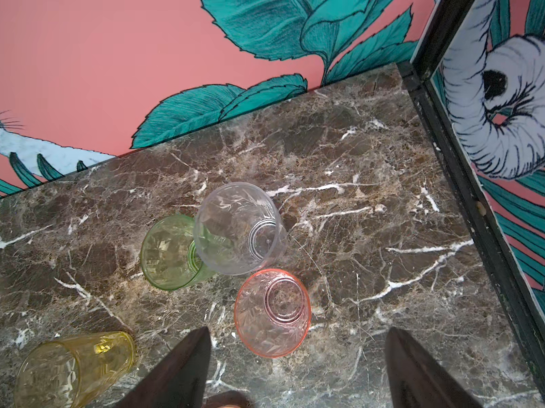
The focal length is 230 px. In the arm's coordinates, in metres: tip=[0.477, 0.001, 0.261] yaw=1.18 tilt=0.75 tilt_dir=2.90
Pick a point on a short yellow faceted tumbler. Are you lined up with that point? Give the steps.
Short yellow faceted tumbler: at (93, 363)
Going straight down, the gripper lands at: (317, 297)
Offset right in the picture ≈ -0.267 m
Offset up in the picture ≈ -0.064 m
Picture right, in the arm's axes = (cos(yaw), sin(yaw)) = (cos(1.18), sin(1.18)) = (0.381, 0.925)
Picture up, in the arm's axes = (-sin(yaw), cos(yaw)) = (-0.925, 0.381)
Move = offset right · picture right + offset up · picture up = -0.267 · (0.381, 0.925) + (-0.064) · (-0.925, 0.381) = (-0.043, -0.271) m
Goal = tip + move = (0.477, 0.001) + (-0.043, -0.271) = (0.434, -0.270) m
Length of the move = √((-0.043)² + (-0.271)²) = 0.274 m
Lined up (within 0.02 m)? 0.274 ≥ 0.02, so no
